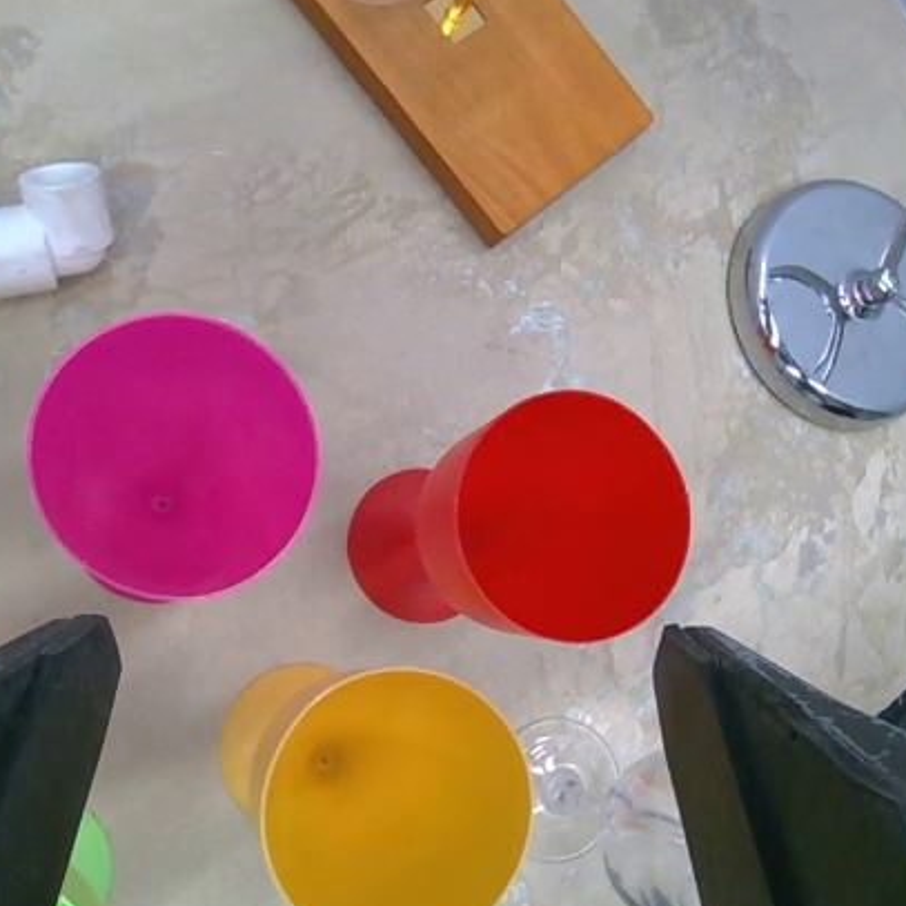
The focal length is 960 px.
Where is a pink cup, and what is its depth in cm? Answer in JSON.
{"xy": [172, 444], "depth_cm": 35.8}
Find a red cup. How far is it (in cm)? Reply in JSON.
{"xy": [526, 537], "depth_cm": 38.5}
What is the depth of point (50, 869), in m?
0.123
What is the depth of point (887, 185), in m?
0.592
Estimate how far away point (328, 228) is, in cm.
47.6
